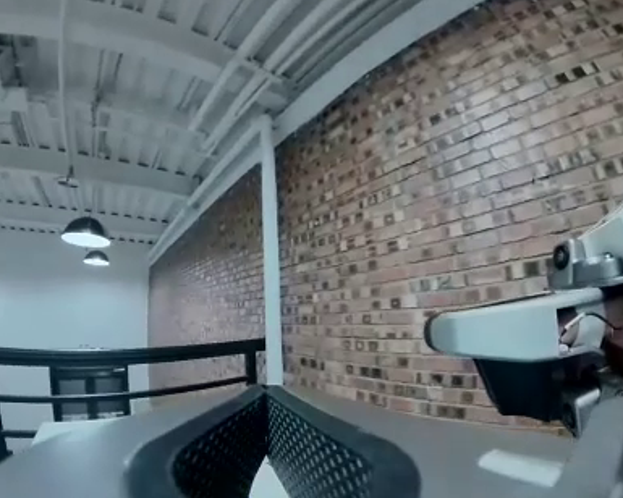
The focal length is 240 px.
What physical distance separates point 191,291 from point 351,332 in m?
2.449

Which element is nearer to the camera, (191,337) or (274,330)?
(274,330)

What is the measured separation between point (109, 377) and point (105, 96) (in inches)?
260.79

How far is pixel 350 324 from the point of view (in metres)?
1.174

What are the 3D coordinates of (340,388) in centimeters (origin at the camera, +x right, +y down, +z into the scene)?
(16.7, 70.5, 114.4)

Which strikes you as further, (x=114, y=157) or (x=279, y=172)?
(x=114, y=157)

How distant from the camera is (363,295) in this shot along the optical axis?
1151mm

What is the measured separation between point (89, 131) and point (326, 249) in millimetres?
2743

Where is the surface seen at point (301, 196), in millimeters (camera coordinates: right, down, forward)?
(-57, -334, 1546)

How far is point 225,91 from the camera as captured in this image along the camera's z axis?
6.079 ft

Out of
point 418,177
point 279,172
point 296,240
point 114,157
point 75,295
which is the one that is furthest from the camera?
point 75,295

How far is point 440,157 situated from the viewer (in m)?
0.968

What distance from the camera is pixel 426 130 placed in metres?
1.019

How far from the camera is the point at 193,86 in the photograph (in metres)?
1.747

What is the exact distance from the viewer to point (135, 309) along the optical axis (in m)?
5.057

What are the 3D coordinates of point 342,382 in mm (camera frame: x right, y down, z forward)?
(172, 666, 1143)

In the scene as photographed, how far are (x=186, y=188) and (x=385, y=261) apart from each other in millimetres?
2902

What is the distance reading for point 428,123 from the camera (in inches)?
39.86

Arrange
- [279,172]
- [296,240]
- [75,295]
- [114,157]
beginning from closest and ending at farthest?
[296,240] < [279,172] < [114,157] < [75,295]

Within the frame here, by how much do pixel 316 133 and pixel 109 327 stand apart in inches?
247.09

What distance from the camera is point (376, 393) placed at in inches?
39.73

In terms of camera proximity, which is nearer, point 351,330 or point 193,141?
point 351,330

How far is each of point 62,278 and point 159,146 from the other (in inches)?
180.99
